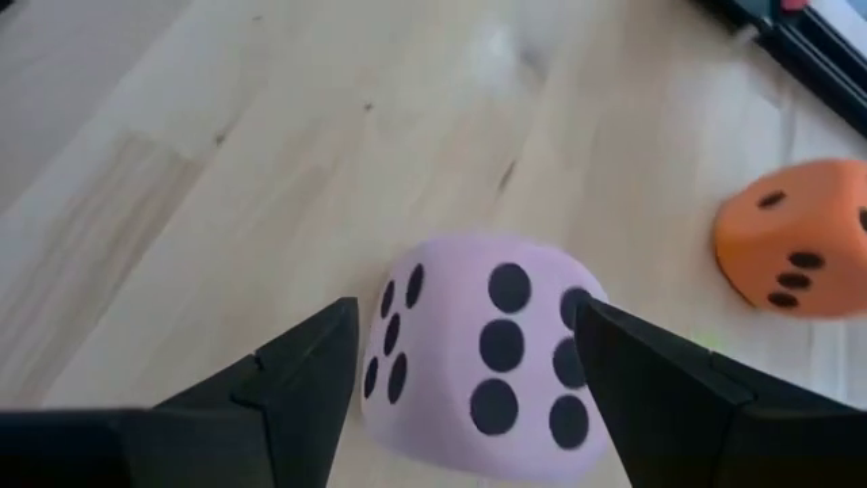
Compute the left/right, up/down and forward/back components of the move to the pale pink die at x=493, y=353, in the hand frame.
Answer: right: 0.9cm, down: 2.8cm, forward: 2.6cm
